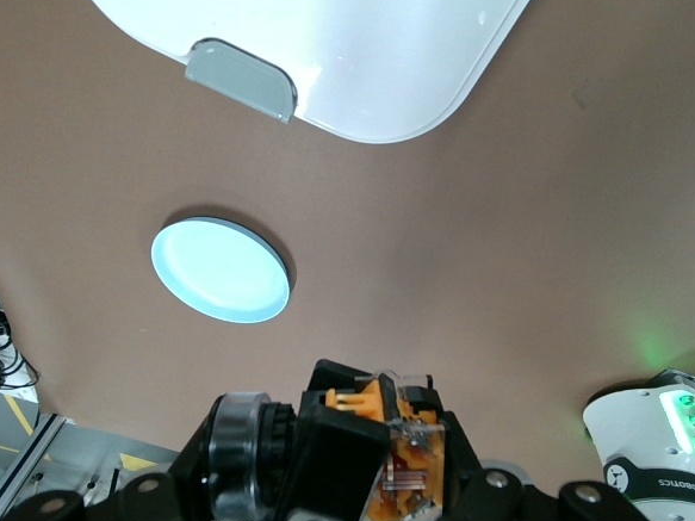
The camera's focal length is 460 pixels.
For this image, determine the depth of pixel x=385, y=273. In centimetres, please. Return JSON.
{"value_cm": 57.0}
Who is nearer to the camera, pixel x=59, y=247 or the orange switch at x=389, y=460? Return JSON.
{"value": "orange switch at x=389, y=460"}
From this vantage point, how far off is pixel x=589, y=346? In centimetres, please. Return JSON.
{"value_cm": 59.1}
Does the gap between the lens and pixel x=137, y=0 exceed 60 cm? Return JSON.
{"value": false}
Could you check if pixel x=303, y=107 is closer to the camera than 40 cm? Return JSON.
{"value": true}
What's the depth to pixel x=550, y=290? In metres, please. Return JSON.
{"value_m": 0.538}
